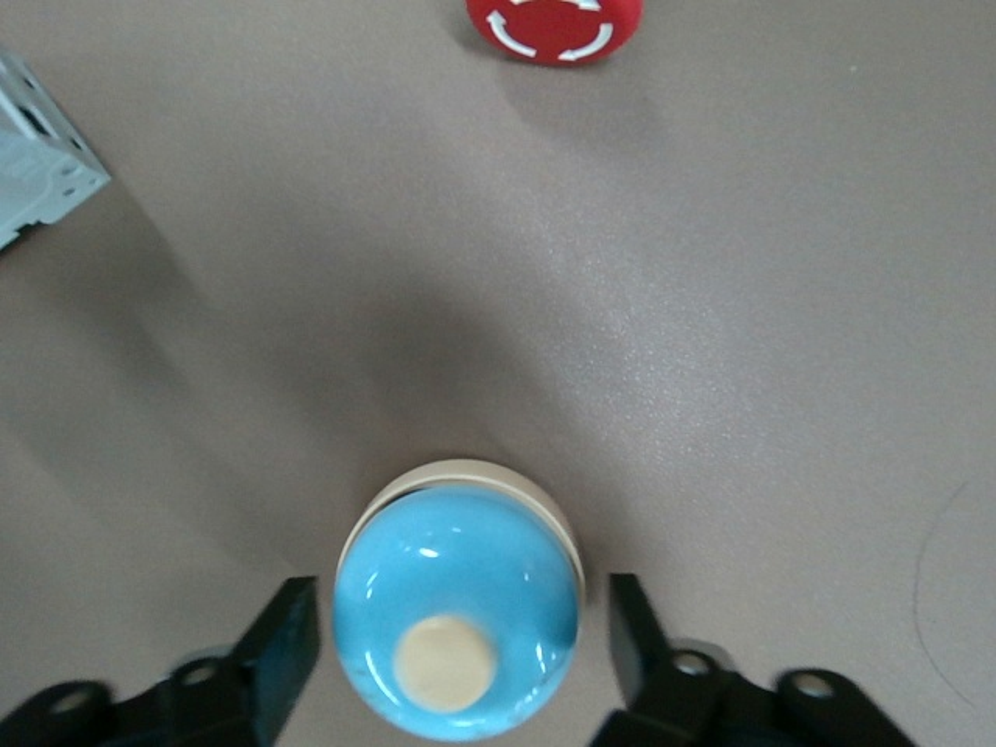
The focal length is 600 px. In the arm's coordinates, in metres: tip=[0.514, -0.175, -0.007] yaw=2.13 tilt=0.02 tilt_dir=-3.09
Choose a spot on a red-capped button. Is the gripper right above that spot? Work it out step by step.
Red-capped button: pixel (545, 31)
Where the gripper would land: (462, 595)
Gap right in the picture ≈ 0.022 m
Gap up in the picture ≈ 0.141 m
Picture right, in the arm's axes = (cos(yaw), sin(yaw)) = (cos(2.13), sin(2.13)) = (-0.531, 0.848)
Picture up, in the arm's axes = (-sin(yaw), cos(yaw)) = (-0.848, -0.531)
Move = gap right · picture right + gap up · picture up = 0.022 · (-0.531, 0.848) + 0.141 · (-0.848, -0.531) = (-0.131, -0.056) m
New position = tip + move = (0.514, -0.175) + (-0.131, -0.056) = (0.383, -0.231) m
Distance to move = √((-0.131)² + (-0.056)²) = 0.142 m
Lined up (within 0.02 m)? 0.142 ≥ 0.02, so no
